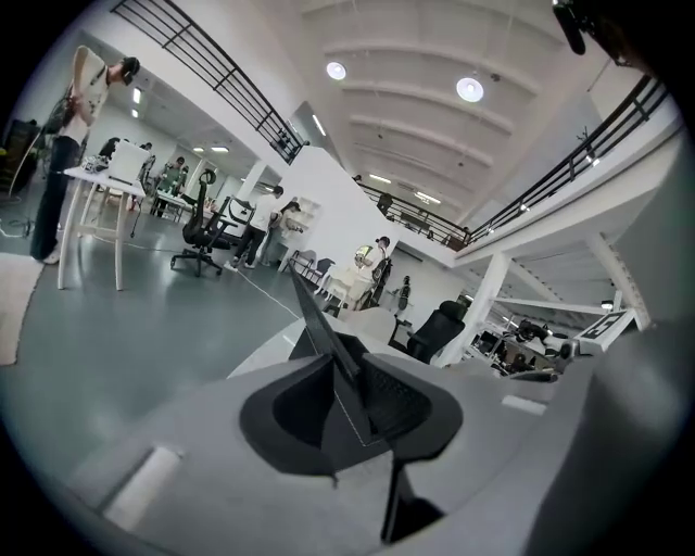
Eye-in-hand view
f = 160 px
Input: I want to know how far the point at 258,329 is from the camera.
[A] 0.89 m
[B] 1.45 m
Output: B
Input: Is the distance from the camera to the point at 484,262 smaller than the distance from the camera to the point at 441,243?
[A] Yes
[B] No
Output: A
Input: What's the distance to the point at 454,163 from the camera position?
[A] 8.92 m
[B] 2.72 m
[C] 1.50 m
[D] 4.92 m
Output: D
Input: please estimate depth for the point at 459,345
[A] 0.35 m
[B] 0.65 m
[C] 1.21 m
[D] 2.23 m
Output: D
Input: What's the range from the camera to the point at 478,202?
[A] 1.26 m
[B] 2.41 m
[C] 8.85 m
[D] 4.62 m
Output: D
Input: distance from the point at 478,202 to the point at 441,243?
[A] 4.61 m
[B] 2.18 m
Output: B
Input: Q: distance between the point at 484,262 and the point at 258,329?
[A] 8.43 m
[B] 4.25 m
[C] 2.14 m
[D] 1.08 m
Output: B
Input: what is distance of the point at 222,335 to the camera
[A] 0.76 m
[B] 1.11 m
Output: B
